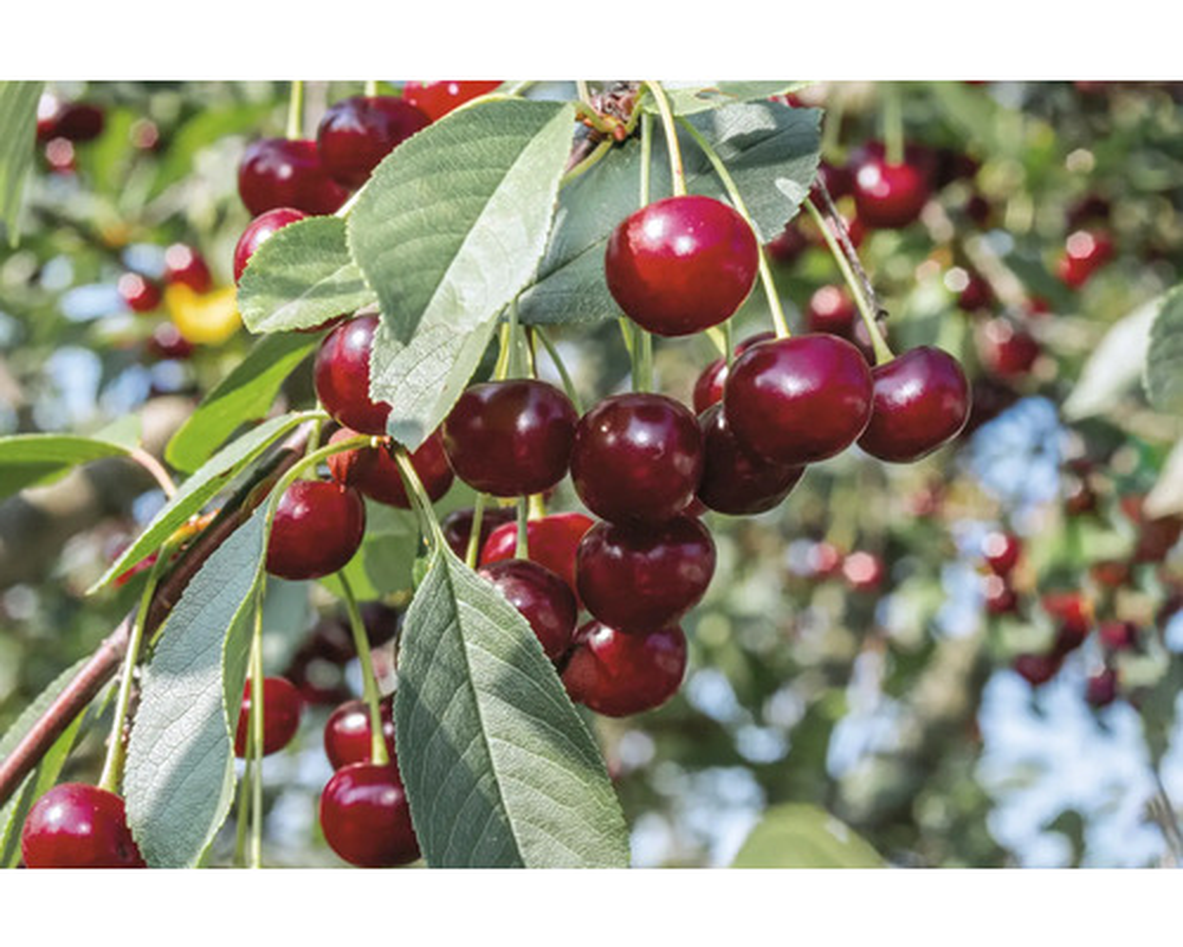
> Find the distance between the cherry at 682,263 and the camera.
28.5 centimetres
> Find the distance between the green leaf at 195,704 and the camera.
30.2 centimetres
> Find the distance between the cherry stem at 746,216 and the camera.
30.2 centimetres
